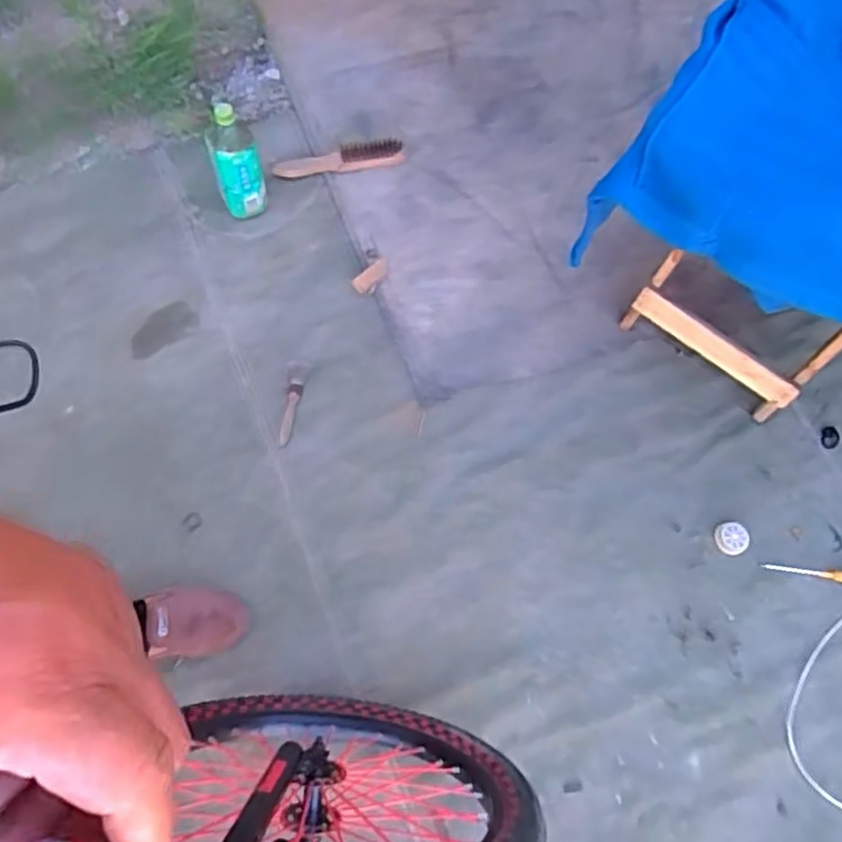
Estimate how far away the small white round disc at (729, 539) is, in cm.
110.4
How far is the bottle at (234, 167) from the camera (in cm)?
121.5
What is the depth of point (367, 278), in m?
1.236
